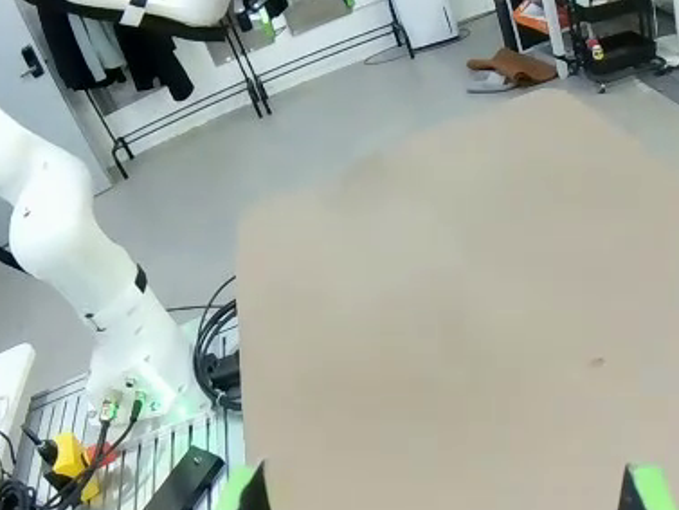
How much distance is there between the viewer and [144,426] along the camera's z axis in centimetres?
92.2

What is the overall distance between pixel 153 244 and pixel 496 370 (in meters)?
2.724

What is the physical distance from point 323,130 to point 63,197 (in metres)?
2.743

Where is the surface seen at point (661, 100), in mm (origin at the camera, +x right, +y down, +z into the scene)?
(1435, -724, 2596)

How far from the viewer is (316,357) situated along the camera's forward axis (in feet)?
2.322

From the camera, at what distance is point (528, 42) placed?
3.337m

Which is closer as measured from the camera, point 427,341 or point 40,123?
point 427,341

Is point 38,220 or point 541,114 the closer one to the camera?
point 38,220

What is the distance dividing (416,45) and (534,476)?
147.47 inches

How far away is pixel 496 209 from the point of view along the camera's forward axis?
80.3 centimetres

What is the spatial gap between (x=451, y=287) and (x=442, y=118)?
2.468 metres

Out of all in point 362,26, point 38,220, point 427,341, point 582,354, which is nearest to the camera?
point 582,354

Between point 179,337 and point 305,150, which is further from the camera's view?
point 305,150

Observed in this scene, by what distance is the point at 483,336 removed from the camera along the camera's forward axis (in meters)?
0.639

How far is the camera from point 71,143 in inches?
144.87

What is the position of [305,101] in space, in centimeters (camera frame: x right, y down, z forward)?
(-22.0, -93.8, 387.8)

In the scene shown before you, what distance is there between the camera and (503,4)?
3.279m

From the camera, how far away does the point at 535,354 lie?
0.592 m

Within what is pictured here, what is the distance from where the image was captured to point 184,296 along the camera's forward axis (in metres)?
2.597

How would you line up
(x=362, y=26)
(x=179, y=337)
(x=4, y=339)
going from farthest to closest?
(x=362, y=26)
(x=4, y=339)
(x=179, y=337)

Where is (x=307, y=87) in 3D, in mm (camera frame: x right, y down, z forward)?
(-222, -1086, 4085)

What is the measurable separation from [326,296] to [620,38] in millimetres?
2717

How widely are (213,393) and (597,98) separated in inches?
98.10
